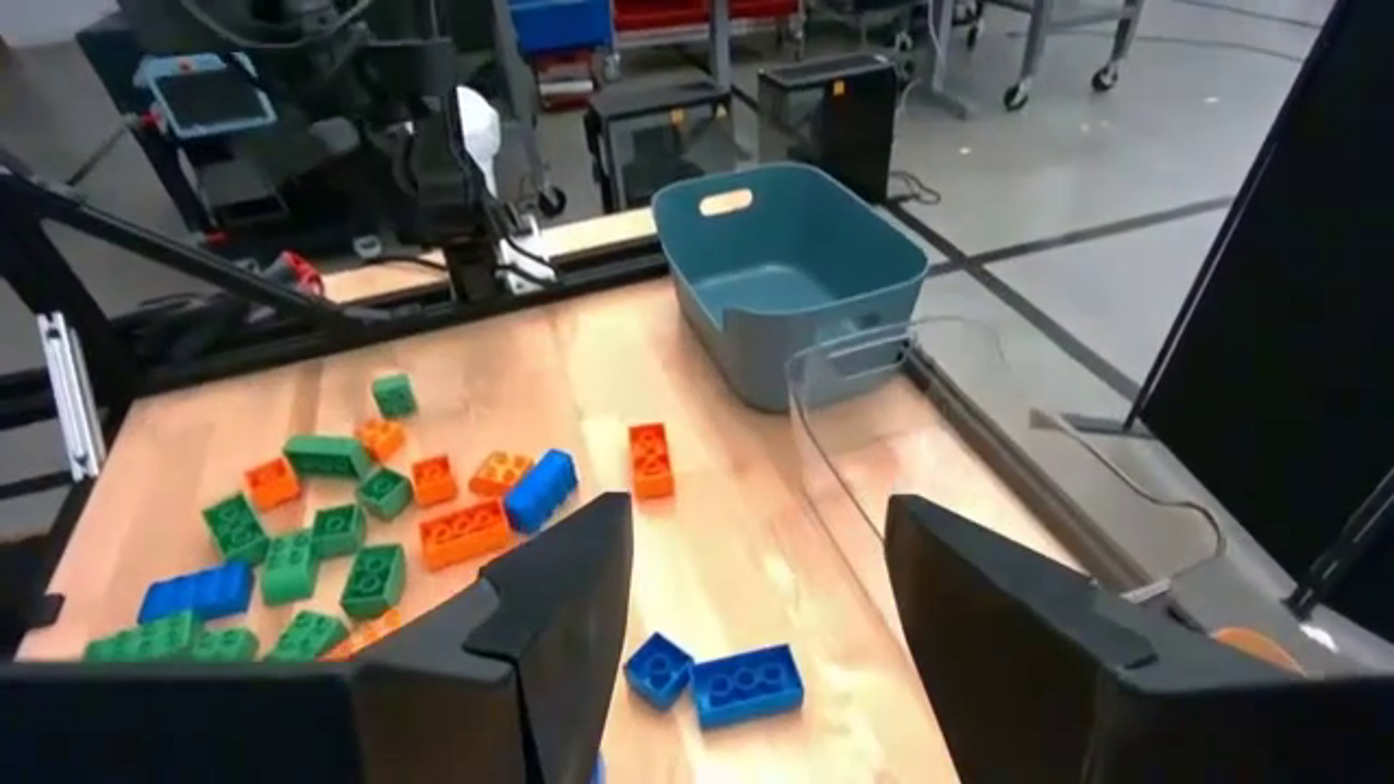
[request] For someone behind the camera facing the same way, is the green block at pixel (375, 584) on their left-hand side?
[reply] yes
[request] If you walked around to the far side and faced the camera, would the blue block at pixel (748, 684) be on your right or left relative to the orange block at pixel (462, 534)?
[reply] left
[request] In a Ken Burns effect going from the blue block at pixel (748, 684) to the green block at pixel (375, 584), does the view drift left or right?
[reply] left
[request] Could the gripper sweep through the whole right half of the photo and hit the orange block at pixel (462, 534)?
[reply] no
